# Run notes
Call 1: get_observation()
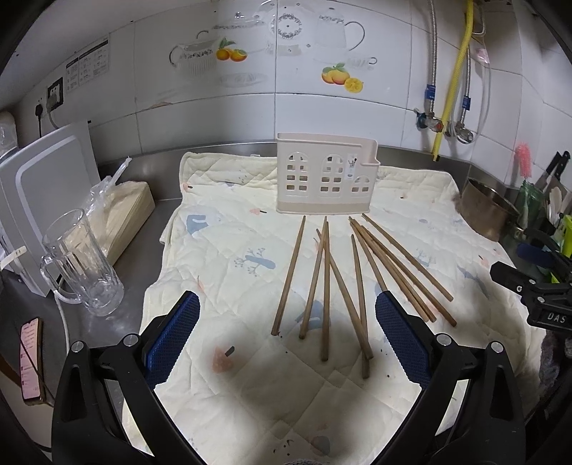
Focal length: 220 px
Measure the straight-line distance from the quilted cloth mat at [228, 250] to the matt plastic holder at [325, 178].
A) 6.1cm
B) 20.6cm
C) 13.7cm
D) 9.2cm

B

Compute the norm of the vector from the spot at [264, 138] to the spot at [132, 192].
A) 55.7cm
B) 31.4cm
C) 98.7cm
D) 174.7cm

B

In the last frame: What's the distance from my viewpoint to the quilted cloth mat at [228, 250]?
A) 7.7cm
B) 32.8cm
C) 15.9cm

B

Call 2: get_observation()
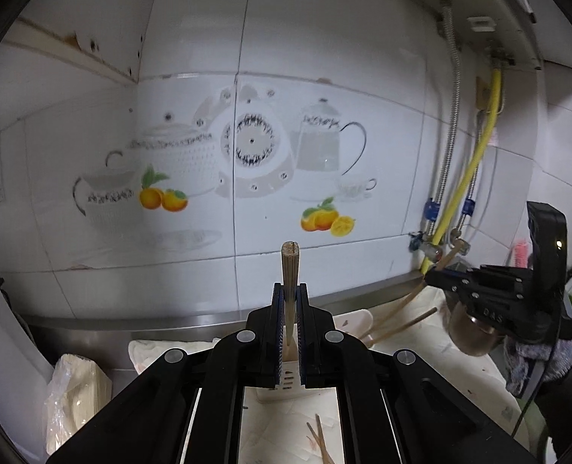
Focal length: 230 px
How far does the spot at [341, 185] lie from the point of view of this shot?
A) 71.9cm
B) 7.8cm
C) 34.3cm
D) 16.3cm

C

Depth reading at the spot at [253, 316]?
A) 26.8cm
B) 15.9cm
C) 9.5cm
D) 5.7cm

C

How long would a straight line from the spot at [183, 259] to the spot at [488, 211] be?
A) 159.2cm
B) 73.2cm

B

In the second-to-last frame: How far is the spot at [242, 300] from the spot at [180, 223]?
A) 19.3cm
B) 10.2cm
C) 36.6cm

A

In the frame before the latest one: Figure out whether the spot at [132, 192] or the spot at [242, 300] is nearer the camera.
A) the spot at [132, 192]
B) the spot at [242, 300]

B

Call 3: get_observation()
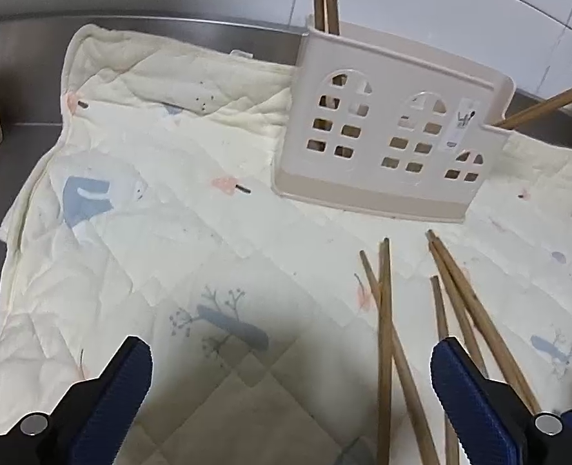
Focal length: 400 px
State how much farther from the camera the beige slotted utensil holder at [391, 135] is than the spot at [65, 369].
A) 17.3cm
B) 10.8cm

B

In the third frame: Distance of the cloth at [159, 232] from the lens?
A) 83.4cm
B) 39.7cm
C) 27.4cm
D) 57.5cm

C

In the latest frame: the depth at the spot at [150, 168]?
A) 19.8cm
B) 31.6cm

B

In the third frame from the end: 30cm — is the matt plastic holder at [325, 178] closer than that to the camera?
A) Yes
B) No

B

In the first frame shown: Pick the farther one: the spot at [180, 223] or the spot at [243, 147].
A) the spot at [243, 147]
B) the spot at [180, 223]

A

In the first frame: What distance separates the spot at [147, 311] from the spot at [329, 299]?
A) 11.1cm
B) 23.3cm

B

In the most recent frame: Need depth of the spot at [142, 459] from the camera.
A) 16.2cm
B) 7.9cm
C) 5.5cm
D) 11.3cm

A

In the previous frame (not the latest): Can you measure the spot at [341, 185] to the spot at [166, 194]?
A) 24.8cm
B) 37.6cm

A

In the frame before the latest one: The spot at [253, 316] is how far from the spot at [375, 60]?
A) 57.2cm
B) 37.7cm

B

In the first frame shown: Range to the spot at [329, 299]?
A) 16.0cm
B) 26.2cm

B

